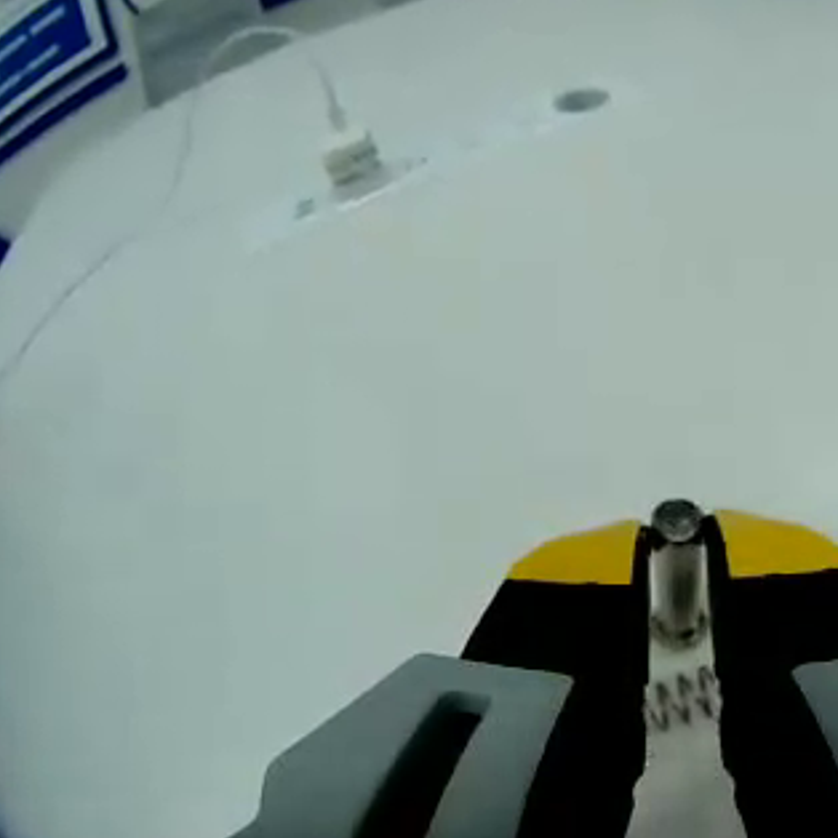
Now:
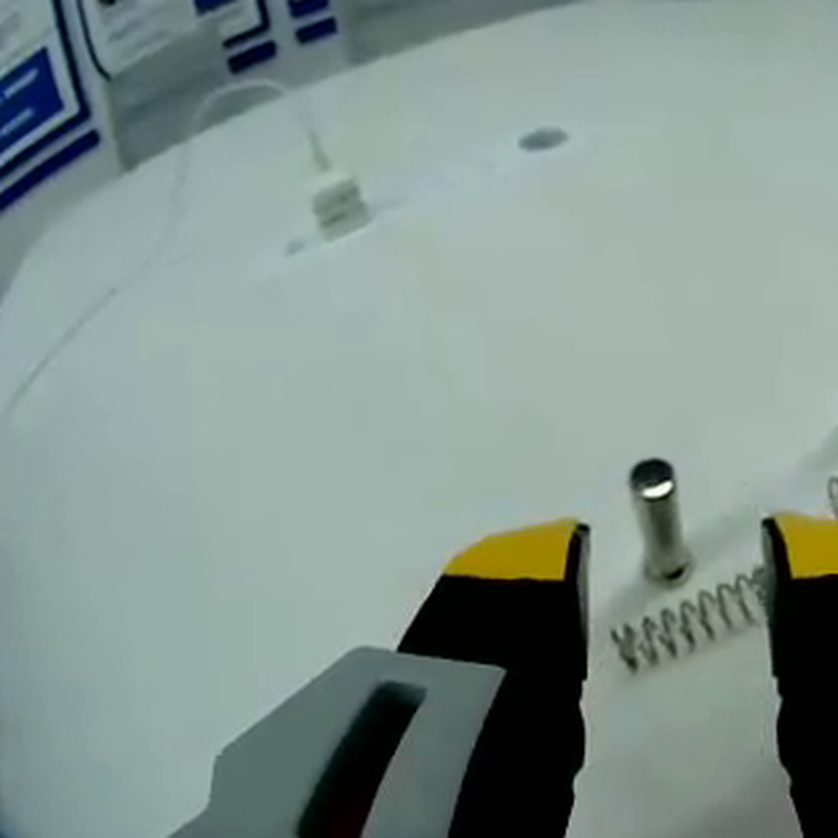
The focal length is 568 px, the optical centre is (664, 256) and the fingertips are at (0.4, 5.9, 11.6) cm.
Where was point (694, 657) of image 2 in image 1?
[705, 725]
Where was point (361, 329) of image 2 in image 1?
[368, 309]
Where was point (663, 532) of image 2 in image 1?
[679, 589]
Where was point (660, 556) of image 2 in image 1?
[675, 614]
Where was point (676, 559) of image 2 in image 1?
[689, 619]
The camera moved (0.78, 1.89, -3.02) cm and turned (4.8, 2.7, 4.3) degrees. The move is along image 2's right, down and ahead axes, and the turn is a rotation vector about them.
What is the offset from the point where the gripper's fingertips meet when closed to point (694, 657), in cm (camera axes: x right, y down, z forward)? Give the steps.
Match in image 1: (705, 725)
Lens distortion: too large to triangulate
Estimated depth ≈ 13.6 cm
Right of the camera ≈ 0.9 cm
Down from the camera ≈ 11.7 cm
From the fingertips = (right, down, depth) − fingertips = (0.9, 11.7, 13.6) − (0.4, 5.9, 11.6) = (0.5, 5.8, 2.0) cm
Is that point where the fingertips would close? no
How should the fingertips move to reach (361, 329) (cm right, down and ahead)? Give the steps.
Match in image 1: (368, 309)
Lens distortion: significant, but it mostly cancels in the depth
Corrected for the turn = (368, 309) rotated by (-4.8, -2.7, -4.3) degrees = (336, 384)
Disparity in y = 384 − 329 = 55 px
Pixels from centre = 384 − 256 = 128 px
Depth = (focal length × move down − pixels from centre × move ahead) / disparity = (568 × 1.89 − 128 × (-3.02)) / 55 = (1073.52 − (-386.56)) / 55 = 1460.08 / 55 = 26.5 cm
Right of the camera ≈ -15.8 cm
Down from the camera ≈ 3.8 cm
From the fingertips = (right, down, depth) − fingertips = (-15.8, 3.8, 26.5) − (0.4, 5.9, 11.6) = (-16.2, -2.1, 14.9) cm
Is that point where the fingertips would close? no
